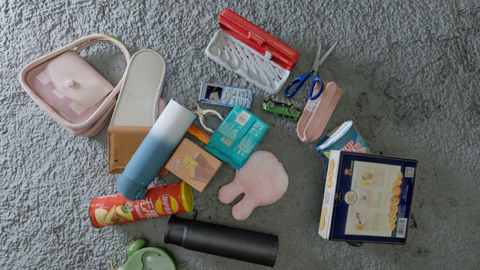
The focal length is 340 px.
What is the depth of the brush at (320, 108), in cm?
77.5
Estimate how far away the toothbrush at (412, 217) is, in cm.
78.8
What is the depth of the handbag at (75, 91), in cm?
79.0
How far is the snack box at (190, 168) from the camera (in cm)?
75.7
